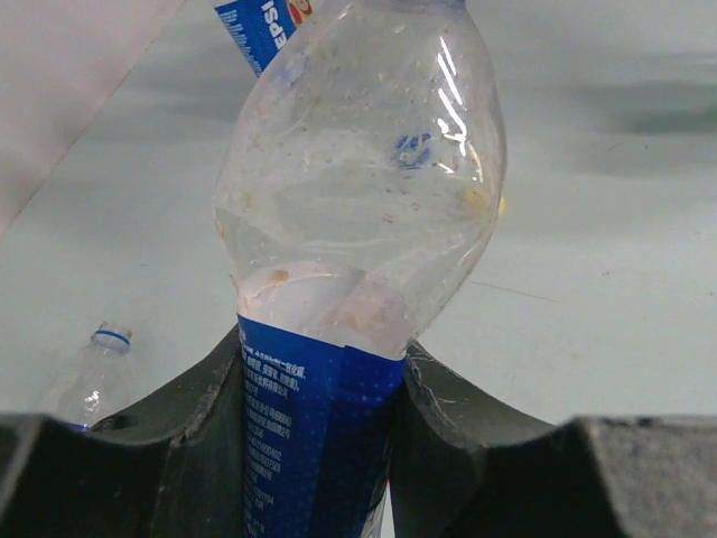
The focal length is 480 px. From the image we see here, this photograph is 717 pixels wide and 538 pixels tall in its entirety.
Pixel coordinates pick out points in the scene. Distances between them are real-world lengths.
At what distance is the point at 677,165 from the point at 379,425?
1.227ft

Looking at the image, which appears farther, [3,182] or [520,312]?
[3,182]

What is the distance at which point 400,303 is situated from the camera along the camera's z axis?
91 millimetres

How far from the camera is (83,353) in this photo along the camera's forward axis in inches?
15.04

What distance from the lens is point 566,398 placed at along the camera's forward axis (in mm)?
304

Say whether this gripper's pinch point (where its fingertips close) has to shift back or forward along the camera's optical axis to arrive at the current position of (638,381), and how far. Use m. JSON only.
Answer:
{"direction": "forward", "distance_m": 0.150}

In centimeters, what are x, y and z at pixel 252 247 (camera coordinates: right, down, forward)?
(-2.2, -0.5, 9.9)

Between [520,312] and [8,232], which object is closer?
[520,312]

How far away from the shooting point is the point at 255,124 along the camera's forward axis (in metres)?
0.099

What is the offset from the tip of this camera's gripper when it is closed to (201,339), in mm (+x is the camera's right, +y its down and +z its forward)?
(-121, 41, 248)

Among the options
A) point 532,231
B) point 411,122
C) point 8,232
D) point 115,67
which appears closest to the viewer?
point 411,122

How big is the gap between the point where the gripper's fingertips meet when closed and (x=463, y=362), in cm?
20.6

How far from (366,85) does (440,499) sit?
71mm

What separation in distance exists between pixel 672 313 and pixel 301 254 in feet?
1.003

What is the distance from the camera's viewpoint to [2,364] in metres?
0.441

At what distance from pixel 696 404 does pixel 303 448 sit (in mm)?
281

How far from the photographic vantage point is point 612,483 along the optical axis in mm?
31

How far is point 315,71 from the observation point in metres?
0.095

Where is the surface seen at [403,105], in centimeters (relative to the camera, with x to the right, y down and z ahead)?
(0.8, -3.0, 9.0)

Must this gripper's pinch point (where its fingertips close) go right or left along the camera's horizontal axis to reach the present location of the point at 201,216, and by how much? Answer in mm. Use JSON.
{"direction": "left", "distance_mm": 147}

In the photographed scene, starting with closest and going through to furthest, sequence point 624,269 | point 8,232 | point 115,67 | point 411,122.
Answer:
point 411,122 → point 624,269 → point 8,232 → point 115,67

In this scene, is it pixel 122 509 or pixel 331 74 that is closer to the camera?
pixel 122 509

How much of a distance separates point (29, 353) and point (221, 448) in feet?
1.528

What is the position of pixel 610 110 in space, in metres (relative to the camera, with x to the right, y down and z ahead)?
(0.210, -0.133, 0.413)

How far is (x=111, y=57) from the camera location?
66.2 cm

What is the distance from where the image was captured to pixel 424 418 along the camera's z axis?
0.076 meters

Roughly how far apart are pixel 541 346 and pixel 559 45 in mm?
310
